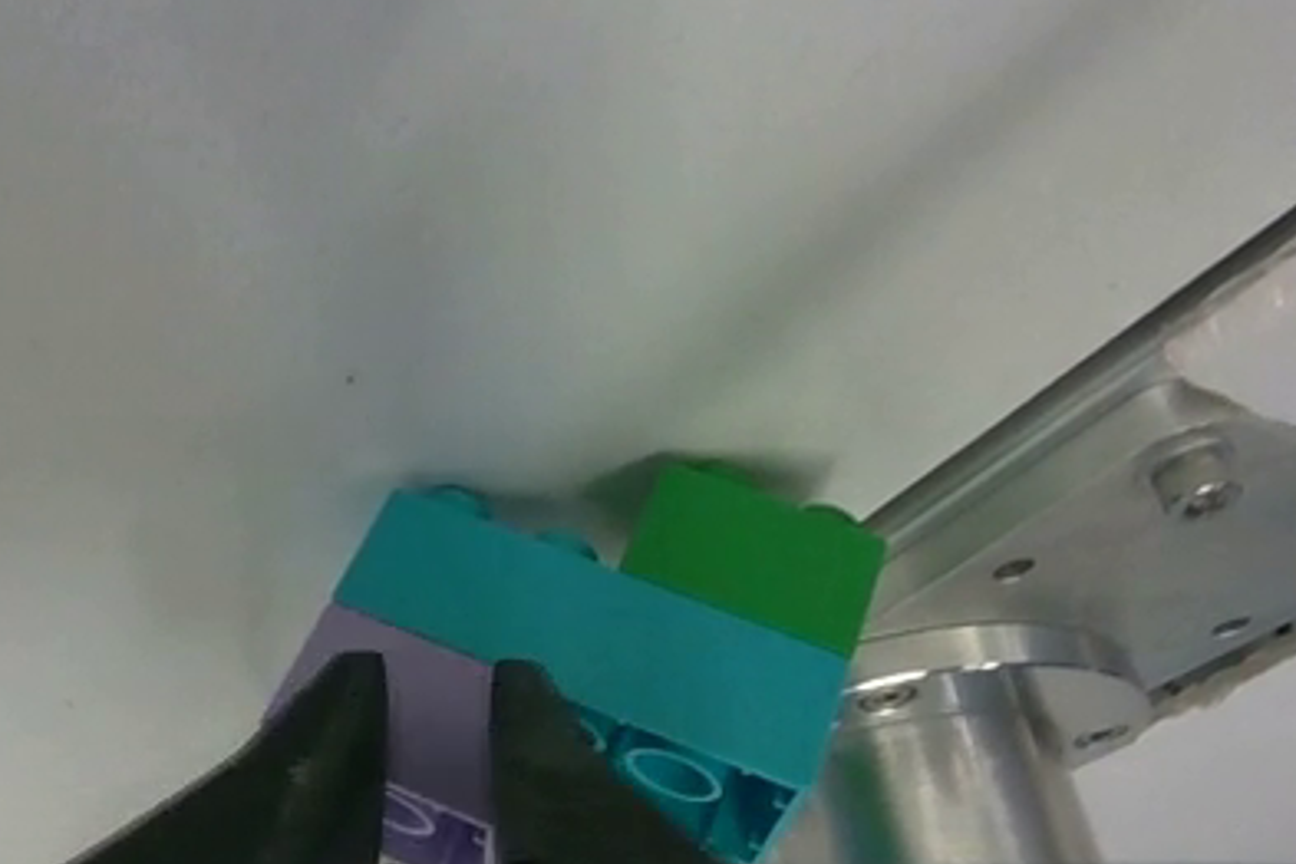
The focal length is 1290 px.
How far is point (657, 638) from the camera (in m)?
0.157
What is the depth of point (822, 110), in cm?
13.1
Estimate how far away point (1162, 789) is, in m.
0.328
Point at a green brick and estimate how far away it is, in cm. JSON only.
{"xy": [727, 545], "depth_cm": 16.6}
